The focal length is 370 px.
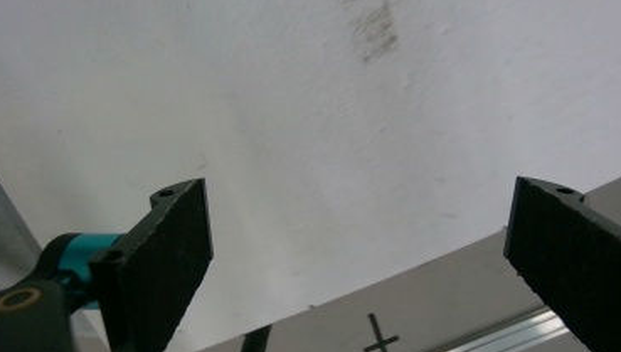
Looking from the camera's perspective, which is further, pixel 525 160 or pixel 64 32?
pixel 525 160

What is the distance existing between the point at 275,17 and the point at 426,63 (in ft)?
0.269

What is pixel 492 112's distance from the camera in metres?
0.203

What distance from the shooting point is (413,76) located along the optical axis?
0.638ft

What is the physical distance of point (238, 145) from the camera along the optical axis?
0.193 m

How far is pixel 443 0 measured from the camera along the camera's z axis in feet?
0.616

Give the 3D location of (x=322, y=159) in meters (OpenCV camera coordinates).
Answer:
(0.007, -0.009, 0.199)

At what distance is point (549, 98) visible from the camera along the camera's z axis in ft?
0.672

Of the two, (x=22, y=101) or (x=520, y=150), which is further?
(x=520, y=150)

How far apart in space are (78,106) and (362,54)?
144mm

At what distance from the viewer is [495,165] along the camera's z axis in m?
0.211

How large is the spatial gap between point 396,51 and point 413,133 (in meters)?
0.045

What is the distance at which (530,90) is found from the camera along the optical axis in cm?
20.3

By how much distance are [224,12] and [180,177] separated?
86 millimetres

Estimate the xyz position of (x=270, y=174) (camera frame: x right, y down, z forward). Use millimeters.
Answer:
(-22, -1, 198)

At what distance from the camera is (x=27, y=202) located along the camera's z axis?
189 mm

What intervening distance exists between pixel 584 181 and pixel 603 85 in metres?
0.057

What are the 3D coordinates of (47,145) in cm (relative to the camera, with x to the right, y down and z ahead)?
(-13.1, -1.5, 18.4)

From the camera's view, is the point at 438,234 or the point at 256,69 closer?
the point at 256,69

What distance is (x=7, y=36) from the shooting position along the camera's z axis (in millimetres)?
173
